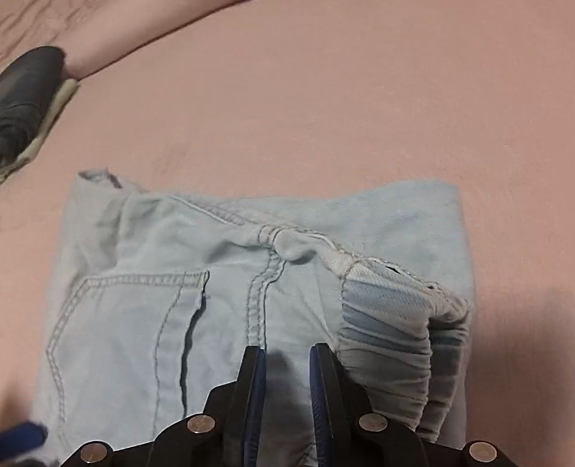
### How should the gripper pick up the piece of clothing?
Pinch a fold of the fabric gently between the fingers and lift slowly.

### If you stretched a string from the point at pixel x=399, y=359 straight to the spot at x=169, y=464, how long would it be? (Unit: inches) Tell me briefly.
Around 2.8 inches.

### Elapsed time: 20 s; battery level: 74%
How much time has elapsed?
20 s

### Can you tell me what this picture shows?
A dark gripper is positioned over a light blue denim garment lying on a pink surface, with a dark object at the upper left.

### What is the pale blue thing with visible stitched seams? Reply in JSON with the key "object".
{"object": "denim garment"}

### Find the depth of the point at pixel x=399, y=359. (Unit: inches) Answer in a sentence.
The point at pixel x=399, y=359 sits about 3.9 inches away.

